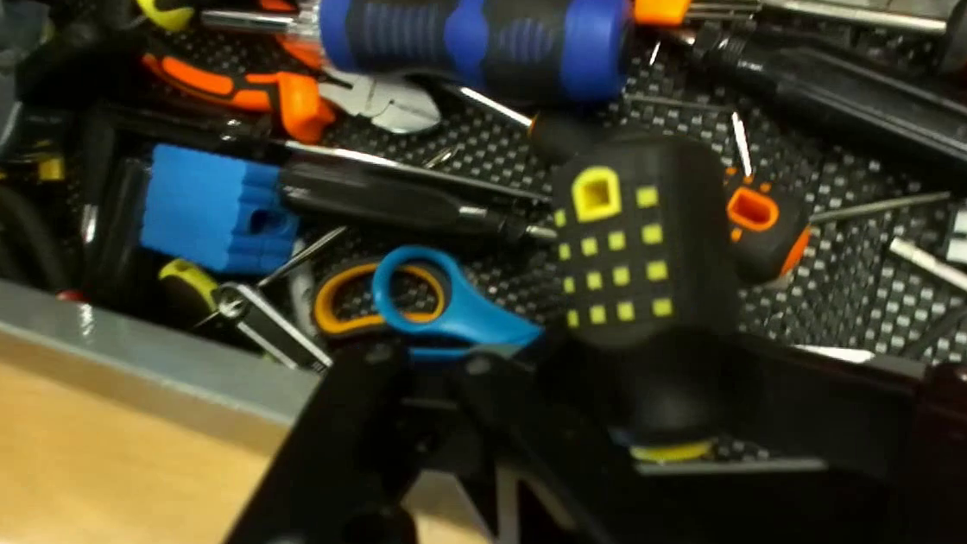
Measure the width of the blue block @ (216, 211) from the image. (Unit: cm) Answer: ~4.9 centimeters.
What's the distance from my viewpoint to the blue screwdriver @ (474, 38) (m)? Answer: ~0.222 meters.
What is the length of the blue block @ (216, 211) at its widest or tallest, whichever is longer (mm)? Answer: ~71 millimeters.
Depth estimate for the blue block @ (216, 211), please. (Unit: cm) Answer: ~27.6 centimeters.
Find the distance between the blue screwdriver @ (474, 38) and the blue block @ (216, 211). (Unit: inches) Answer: ~5.6 inches.
